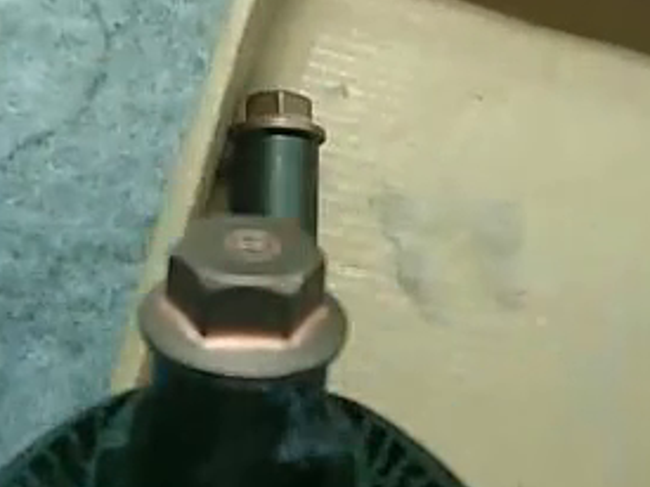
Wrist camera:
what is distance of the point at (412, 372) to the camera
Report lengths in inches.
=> roughly 9.1 inches
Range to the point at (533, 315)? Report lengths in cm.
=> roughly 23.9 centimetres
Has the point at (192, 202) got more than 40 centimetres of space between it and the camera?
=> no
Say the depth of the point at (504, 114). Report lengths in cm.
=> roughly 24.9 centimetres
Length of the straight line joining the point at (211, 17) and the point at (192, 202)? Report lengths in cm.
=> roughly 7.8 centimetres
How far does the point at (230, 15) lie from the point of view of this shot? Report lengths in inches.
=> roughly 7.5 inches
